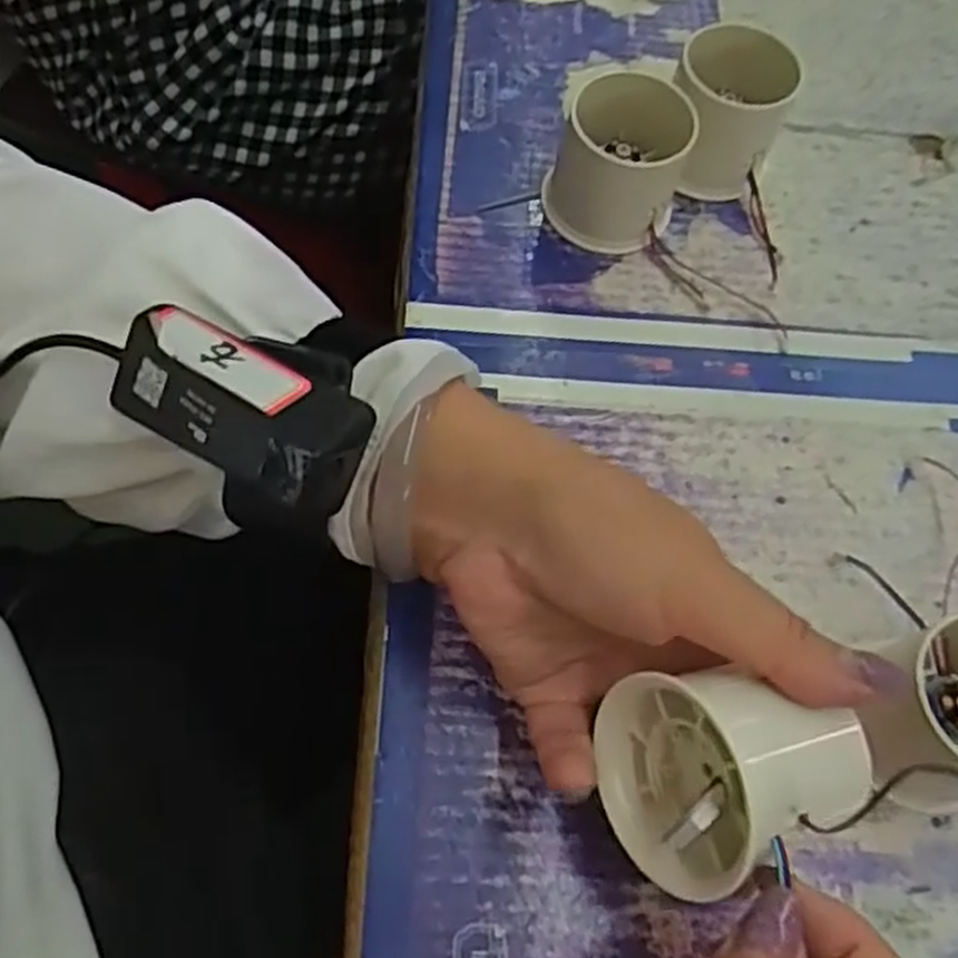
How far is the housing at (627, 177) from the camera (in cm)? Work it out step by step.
Endpoints: (648, 74), (589, 250)
Physical size ≈ 7.7 cm
Size in the image = √((648 - 589)² + (250 - 74)²) = 186 px
Focal length ≈ 880 px
Distance = focal length × physical size / size in the image = 880 × 7.7 / 186 = 36.4 cm
